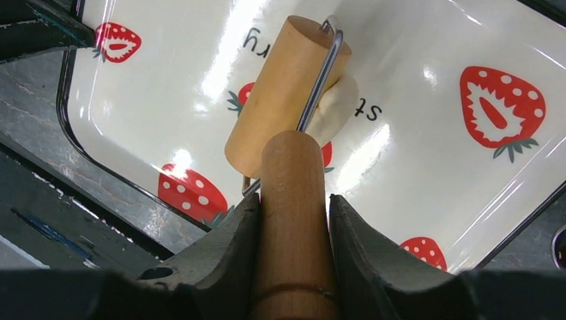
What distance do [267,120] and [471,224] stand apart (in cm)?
17.3

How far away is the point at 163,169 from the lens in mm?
330

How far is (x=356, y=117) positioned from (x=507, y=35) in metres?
0.103

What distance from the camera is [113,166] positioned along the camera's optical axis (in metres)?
0.346

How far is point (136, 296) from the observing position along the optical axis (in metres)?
0.039

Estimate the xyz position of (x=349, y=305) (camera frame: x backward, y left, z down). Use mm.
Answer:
(-79, -14, 31)

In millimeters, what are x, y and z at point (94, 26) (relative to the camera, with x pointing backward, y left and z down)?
(-292, 145, -104)

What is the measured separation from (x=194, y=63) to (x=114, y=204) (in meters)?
0.178

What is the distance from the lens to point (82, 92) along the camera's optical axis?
0.323 metres

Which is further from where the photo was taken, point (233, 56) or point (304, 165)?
point (233, 56)

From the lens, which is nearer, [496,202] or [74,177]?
[496,202]

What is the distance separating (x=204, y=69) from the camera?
27.9 centimetres

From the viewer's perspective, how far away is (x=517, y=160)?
0.237 m

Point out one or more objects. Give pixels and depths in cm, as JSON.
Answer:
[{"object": "roller drum", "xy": [281, 94], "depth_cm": 19.2}]

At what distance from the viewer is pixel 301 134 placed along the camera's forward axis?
152mm

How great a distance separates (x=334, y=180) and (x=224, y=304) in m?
0.223

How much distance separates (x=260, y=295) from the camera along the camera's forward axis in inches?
3.99

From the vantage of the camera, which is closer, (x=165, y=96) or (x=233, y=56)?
(x=233, y=56)
